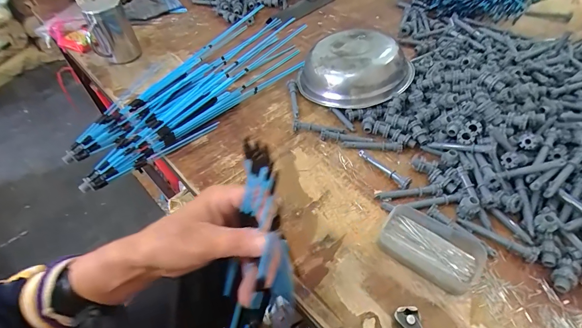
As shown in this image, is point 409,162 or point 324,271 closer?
point 324,271

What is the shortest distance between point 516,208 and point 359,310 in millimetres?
253

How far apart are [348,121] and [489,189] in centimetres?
24.4

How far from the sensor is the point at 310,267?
0.42m

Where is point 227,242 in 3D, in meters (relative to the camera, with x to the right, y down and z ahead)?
(-0.047, 0.058, 0.240)

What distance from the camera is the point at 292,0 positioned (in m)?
0.92

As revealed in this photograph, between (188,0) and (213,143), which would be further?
(188,0)

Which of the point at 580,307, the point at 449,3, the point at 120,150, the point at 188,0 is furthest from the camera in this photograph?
the point at 188,0

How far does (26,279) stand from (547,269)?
609mm

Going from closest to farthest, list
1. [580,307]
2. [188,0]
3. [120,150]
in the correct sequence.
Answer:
[580,307] < [120,150] < [188,0]

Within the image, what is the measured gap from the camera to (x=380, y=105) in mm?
582

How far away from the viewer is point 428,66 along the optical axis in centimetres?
64.5

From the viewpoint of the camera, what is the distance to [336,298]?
1.290 feet

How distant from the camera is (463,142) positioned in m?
0.49

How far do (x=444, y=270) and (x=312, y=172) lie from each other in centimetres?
22.9

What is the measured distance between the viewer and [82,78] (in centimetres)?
112.1

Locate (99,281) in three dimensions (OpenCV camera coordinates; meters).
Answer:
(-0.173, 0.106, 0.292)

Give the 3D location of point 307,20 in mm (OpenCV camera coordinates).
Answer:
(45, -384, 861)

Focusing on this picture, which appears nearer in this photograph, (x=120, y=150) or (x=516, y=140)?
(x=516, y=140)

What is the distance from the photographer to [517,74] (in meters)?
0.55

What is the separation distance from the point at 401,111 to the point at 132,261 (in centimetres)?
47.2

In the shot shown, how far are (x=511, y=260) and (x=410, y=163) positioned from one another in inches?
7.22

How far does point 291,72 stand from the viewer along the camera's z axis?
2.278 ft
